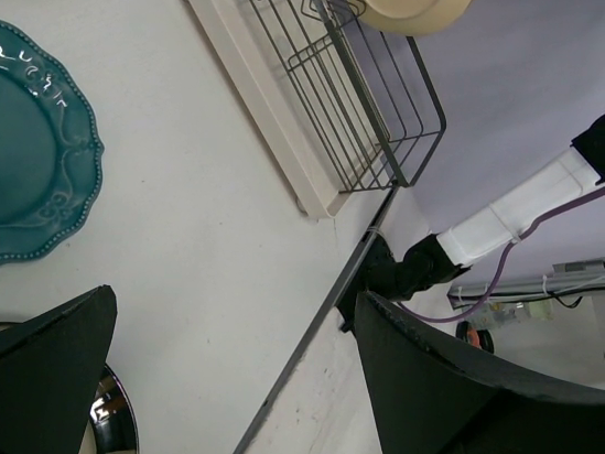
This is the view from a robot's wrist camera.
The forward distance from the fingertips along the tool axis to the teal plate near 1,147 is 7.8 inches.
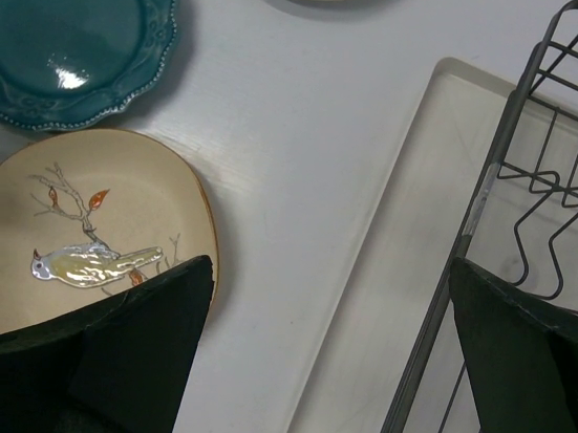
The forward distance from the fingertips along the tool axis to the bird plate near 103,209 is 5.7 inches.
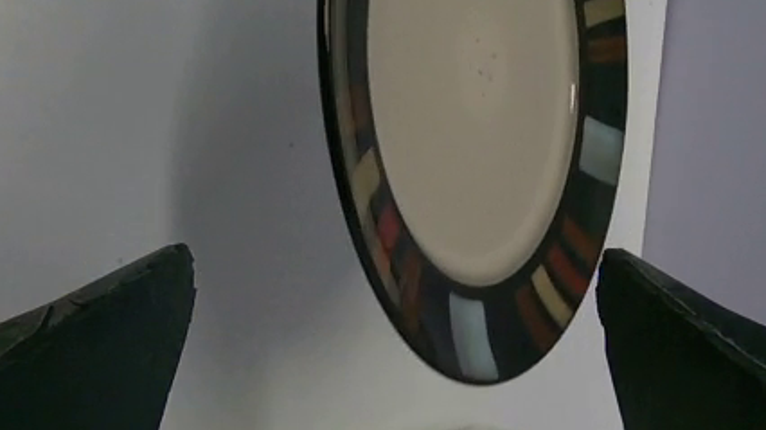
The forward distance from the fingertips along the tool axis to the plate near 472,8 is 4.9 inches.
